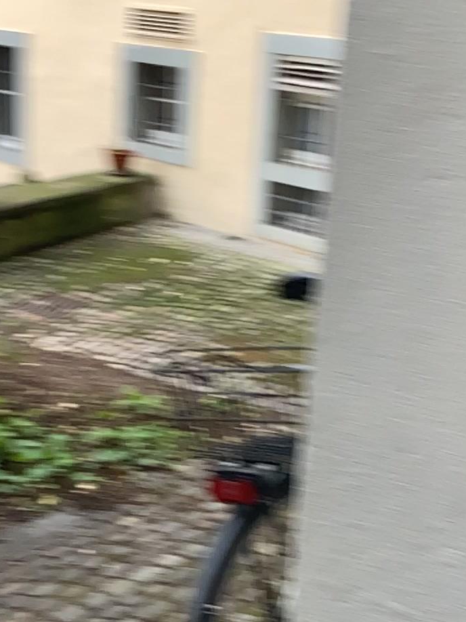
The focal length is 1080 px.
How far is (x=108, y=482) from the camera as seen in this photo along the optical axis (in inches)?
155

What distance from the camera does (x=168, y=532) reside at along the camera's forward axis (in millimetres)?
3584

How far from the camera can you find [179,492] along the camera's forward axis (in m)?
3.94

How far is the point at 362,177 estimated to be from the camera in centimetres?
142

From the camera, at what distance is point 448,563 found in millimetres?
1492

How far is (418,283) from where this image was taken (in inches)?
55.5

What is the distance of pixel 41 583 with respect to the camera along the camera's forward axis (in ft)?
10.4

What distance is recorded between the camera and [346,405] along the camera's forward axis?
1515 mm
